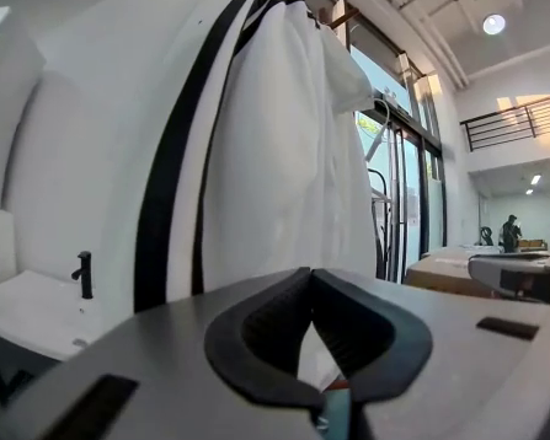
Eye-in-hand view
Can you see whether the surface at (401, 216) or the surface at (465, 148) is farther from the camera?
the surface at (465, 148)
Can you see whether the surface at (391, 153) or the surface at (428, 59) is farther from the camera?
the surface at (428, 59)
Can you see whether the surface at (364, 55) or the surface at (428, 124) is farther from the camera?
the surface at (428, 124)
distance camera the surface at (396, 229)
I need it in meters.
1.86 metres
